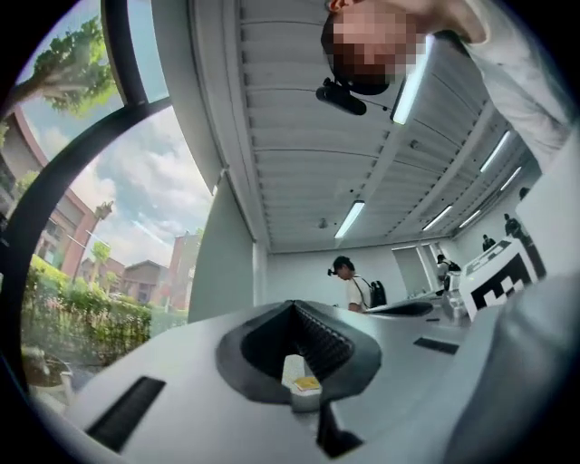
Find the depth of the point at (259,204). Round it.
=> 2.2 m
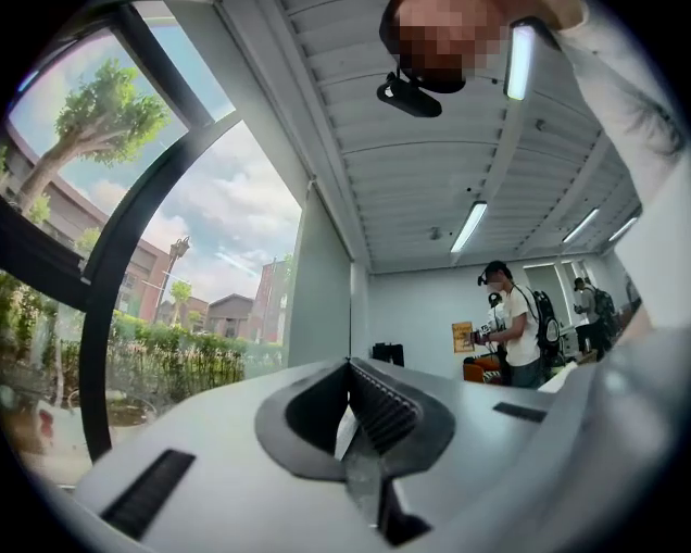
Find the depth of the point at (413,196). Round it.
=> 2.0 m
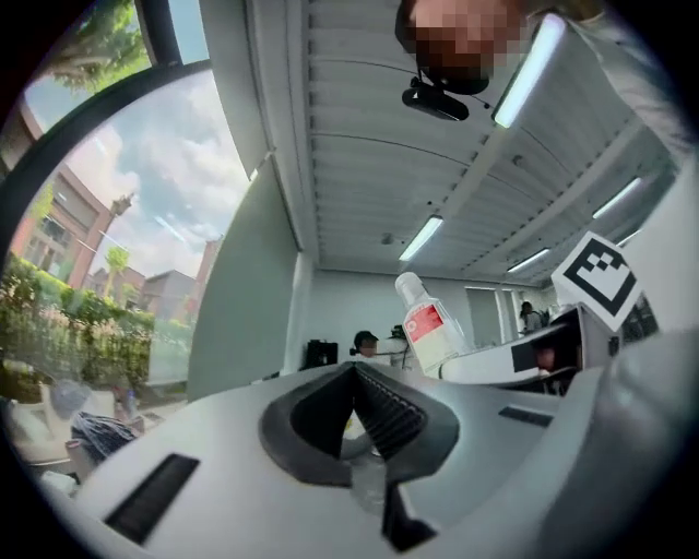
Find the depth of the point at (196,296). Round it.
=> 0.7 m
